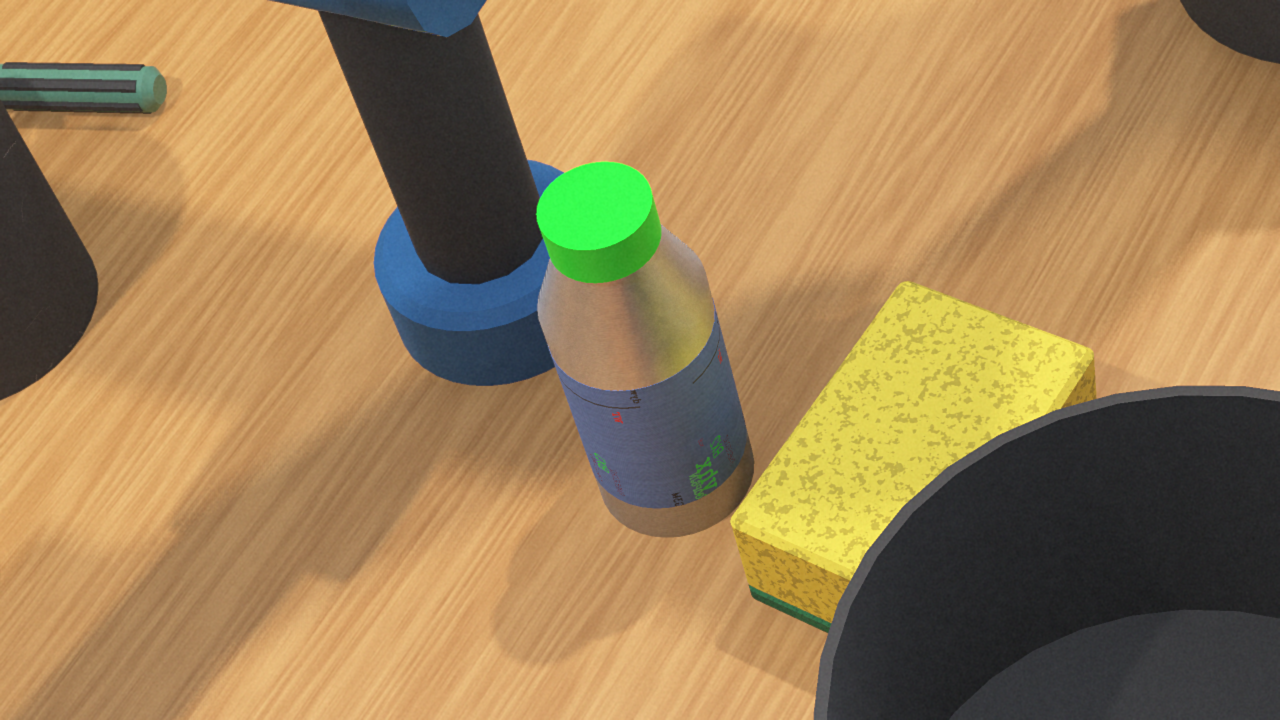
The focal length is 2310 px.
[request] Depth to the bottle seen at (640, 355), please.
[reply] 0.600 metres
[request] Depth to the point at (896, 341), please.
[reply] 0.643 metres
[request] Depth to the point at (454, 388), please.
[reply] 0.714 metres
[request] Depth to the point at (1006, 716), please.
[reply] 0.604 metres
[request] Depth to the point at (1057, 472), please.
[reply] 0.562 metres
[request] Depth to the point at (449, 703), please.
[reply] 0.644 metres
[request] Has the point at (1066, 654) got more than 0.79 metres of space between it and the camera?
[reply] No
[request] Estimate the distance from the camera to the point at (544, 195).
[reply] 0.593 metres
